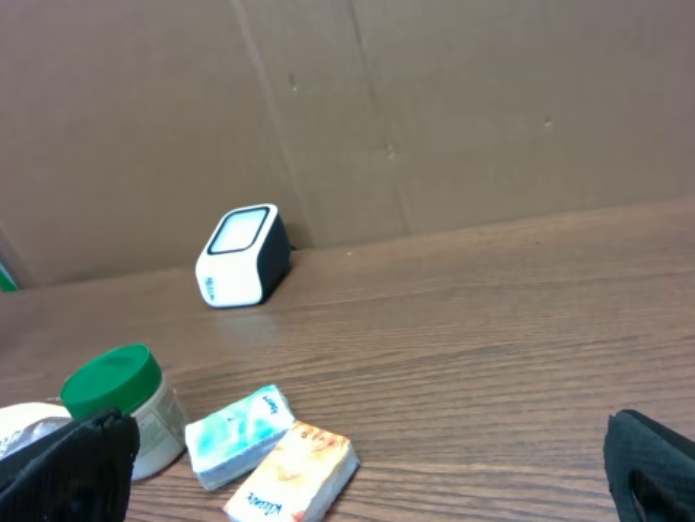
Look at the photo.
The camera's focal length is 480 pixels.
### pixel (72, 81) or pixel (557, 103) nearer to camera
pixel (557, 103)

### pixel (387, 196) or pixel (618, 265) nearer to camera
pixel (618, 265)

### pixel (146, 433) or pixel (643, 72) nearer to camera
pixel (146, 433)

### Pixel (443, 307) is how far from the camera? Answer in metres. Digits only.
0.467

